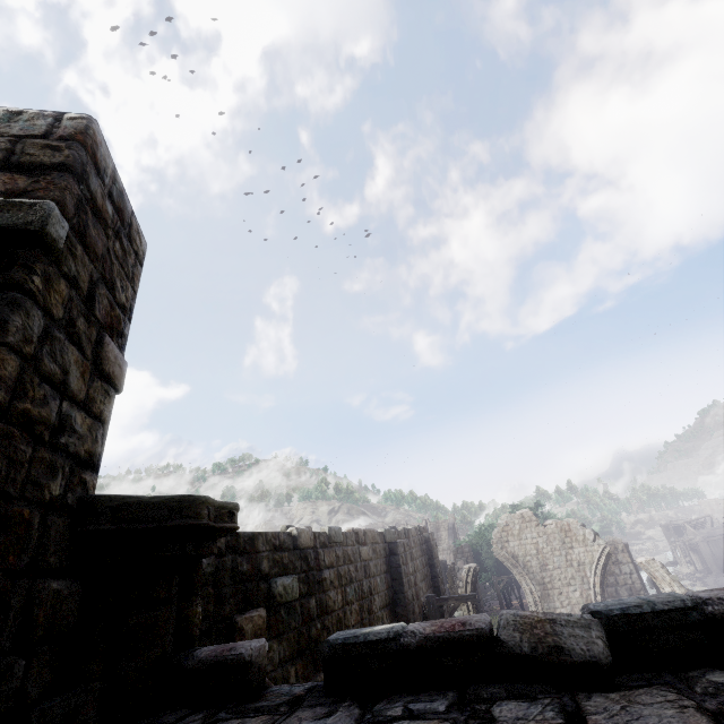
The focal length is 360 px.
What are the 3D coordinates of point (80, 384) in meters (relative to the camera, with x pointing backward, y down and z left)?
(-2.49, 0.15, 1.93)

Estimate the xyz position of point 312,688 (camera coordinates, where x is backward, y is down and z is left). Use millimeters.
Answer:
(-2404, 2168, 327)

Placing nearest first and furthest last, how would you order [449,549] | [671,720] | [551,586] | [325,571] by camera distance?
[671,720] → [325,571] → [551,586] → [449,549]

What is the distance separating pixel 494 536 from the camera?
19.6 metres

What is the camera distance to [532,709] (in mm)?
1664

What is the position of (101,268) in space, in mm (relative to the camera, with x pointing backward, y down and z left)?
(-2789, -719, 2009)

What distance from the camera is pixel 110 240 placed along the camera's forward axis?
2.94 meters

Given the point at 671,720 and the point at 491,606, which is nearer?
the point at 671,720

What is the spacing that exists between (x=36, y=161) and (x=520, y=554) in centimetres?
2263

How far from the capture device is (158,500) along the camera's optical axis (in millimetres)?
2771

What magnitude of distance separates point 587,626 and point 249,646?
222 cm

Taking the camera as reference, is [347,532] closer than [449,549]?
Yes

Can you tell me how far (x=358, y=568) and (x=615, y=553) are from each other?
25.5 metres

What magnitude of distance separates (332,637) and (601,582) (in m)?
20.8

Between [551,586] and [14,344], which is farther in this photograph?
[551,586]

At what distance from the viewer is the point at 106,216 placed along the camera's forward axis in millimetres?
2887

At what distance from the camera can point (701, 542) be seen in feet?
230

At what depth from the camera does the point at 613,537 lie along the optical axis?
89.4 feet

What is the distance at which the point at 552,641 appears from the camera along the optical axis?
1974 millimetres

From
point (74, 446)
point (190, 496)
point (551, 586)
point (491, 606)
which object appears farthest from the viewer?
point (491, 606)

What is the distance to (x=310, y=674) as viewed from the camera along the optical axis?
6477 millimetres

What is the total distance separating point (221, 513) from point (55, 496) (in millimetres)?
1398

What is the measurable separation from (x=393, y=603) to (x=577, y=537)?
12.3 m
